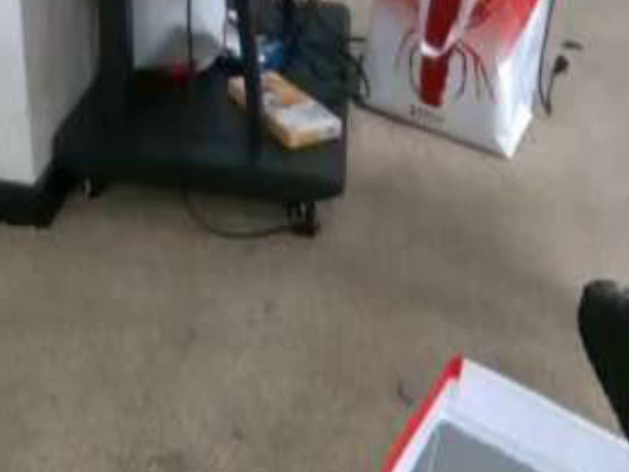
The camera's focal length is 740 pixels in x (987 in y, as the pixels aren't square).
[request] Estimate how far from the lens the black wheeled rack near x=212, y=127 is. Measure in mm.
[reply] 1064 millimetres.
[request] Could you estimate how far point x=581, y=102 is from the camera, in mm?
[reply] 1529 millimetres.
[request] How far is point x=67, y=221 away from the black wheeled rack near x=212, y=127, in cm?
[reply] 23.3 centimetres.
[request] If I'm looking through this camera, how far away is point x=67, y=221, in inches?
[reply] 38.6 inches.
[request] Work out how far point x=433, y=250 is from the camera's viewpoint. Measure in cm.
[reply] 104.6 centimetres.
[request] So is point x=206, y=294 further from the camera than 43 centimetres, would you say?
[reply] Yes.
